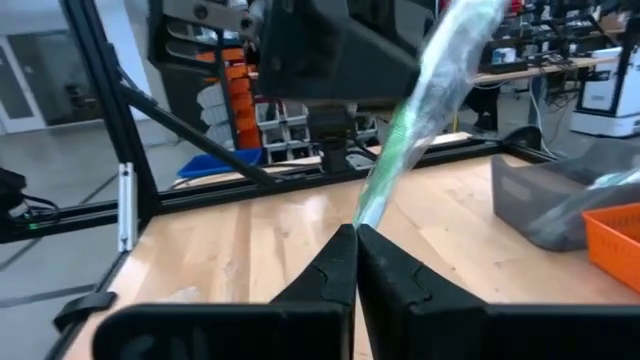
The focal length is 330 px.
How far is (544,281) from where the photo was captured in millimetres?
337

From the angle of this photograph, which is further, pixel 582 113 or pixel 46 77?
pixel 46 77

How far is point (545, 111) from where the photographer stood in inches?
107.94

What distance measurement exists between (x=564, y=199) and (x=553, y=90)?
309.2 centimetres

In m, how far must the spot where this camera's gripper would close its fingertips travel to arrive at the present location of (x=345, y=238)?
0.018

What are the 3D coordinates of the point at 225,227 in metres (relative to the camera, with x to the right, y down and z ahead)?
(-0.156, 0.075, 0.525)

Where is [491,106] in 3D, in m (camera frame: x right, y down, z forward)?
(1.493, -0.659, 2.825)

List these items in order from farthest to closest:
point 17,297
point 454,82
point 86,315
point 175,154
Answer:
point 175,154
point 17,297
point 86,315
point 454,82

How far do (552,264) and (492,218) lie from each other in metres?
0.108

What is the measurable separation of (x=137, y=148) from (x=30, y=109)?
5.378 m

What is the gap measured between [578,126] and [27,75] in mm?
6604

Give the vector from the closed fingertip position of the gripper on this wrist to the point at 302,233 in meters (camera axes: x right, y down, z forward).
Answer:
(-0.039, 0.059, 0.372)

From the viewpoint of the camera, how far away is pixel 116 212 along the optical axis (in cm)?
58.3

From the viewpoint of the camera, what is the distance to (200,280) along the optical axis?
1.333 feet

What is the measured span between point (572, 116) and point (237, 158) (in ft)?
12.512

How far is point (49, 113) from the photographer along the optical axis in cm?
442.6

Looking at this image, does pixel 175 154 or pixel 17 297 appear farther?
pixel 175 154

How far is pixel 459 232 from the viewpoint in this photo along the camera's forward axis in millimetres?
437

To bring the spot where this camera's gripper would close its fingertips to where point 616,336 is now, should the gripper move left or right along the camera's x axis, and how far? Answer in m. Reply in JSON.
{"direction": "right", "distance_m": 0.022}

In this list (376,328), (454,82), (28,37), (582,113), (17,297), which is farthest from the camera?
(28,37)

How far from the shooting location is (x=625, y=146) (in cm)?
44.5

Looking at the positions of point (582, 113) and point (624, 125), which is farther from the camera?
point (582, 113)

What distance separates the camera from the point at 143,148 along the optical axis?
0.562m

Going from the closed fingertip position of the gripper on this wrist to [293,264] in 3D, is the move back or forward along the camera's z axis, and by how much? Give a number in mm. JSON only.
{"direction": "forward", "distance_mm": 305}

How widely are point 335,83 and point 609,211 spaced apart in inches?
14.93

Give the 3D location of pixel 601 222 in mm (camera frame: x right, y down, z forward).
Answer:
(303, 44, 347)

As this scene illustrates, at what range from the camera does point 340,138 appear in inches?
24.87
